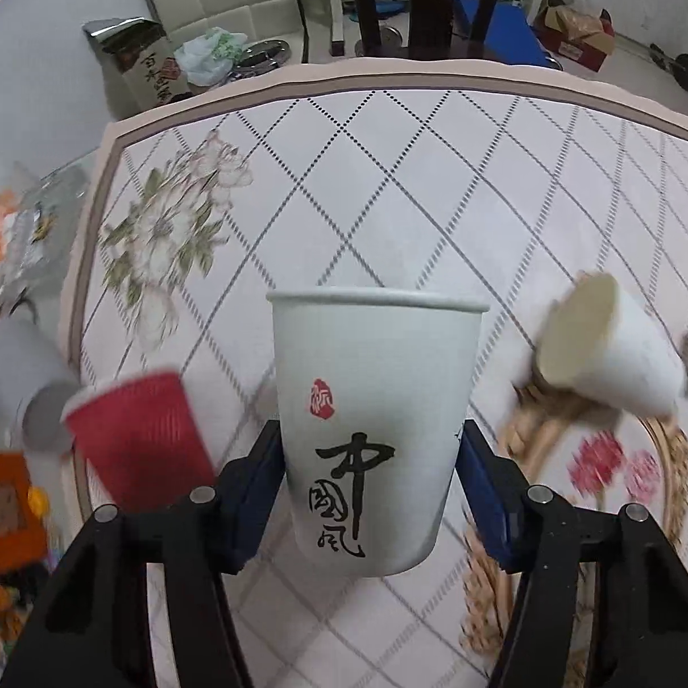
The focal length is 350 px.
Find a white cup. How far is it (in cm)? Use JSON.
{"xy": [374, 368], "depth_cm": 8.1}
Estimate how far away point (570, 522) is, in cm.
6.0
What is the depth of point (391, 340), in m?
0.080
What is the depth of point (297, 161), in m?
0.246
